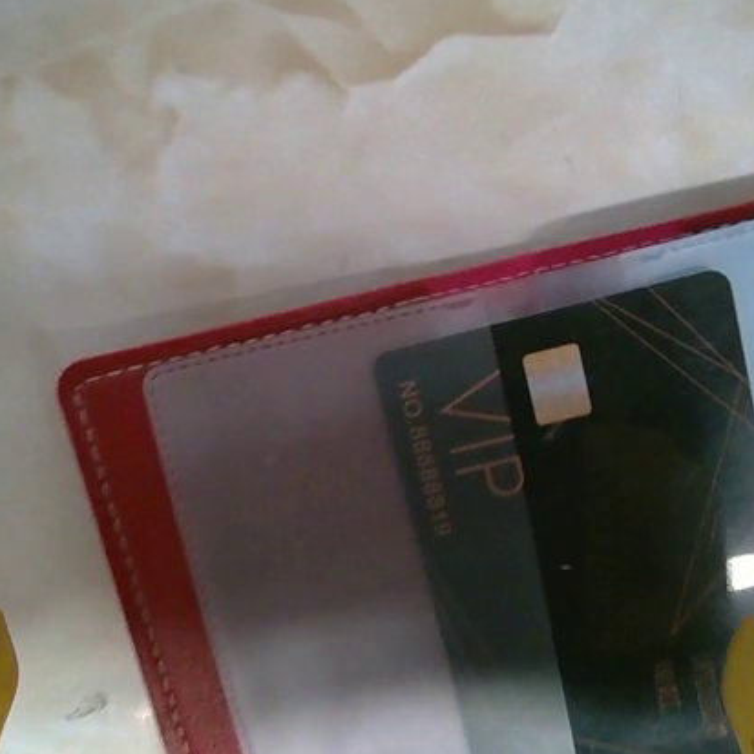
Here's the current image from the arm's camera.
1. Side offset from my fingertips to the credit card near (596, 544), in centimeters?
3.6 cm right
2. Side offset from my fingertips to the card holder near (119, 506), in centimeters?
3.9 cm left
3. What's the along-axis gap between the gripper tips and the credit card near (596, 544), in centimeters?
~2.1 cm
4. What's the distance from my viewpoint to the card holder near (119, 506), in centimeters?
~11.2 cm
